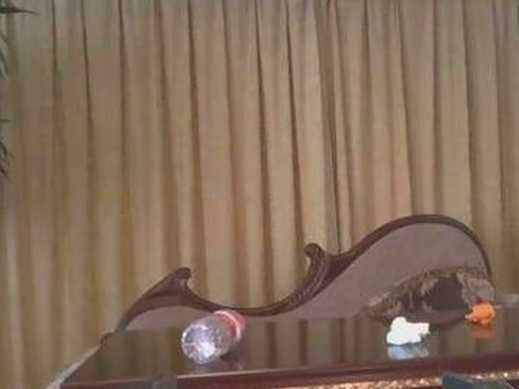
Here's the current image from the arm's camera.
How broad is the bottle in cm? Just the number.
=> 6.6
